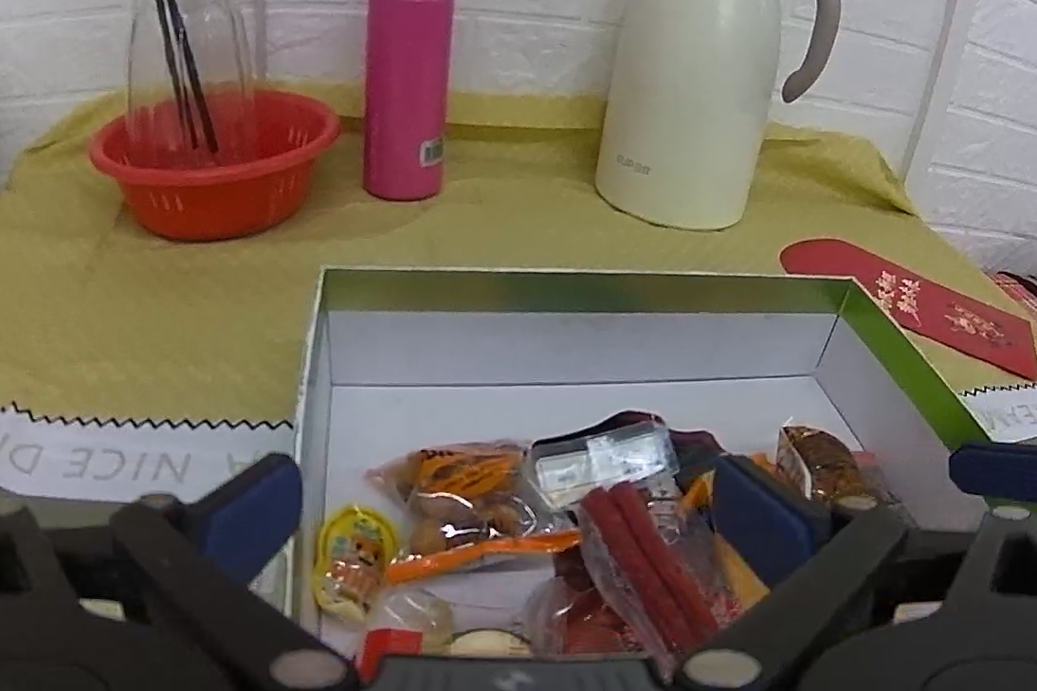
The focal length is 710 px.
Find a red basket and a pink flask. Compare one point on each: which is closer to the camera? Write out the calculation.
Red basket: pixel (213, 174), depth: about 39.6 cm
Pink flask: pixel (407, 70), depth: about 48.5 cm
Depths: 39.6 < 48.5
Closer to the camera: red basket
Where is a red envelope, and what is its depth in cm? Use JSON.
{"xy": [922, 305], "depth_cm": 48.3}
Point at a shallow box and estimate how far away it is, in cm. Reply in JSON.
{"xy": [904, 362], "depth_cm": 31.1}
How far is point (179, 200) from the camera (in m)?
0.411
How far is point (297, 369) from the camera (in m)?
0.349
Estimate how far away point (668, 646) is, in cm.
21.2
